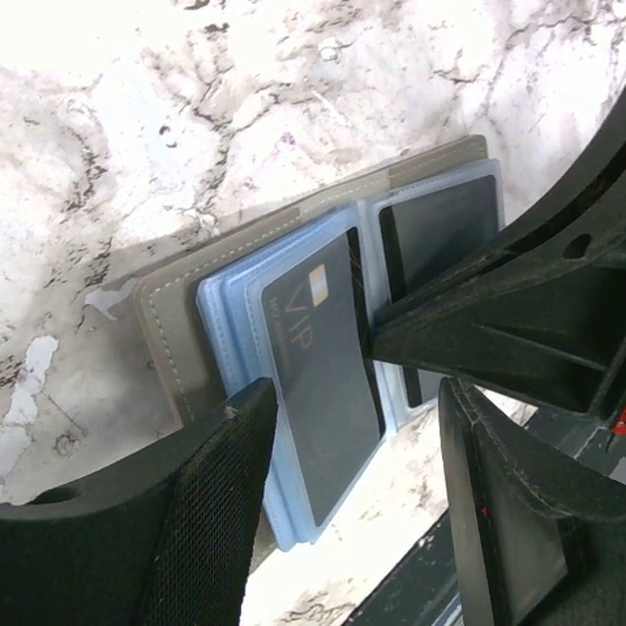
**Bucketing x into two bins where bin 0 is the right half, which does the black VIP card at column 438, row 227 fall in, column 0 or column 1?**
column 0

**A point further along the ray from the black VIP card at column 438, row 227 past the dark VIP card at column 312, row 300 lies on which side of the dark VIP card at column 312, row 300, left or right?**
left

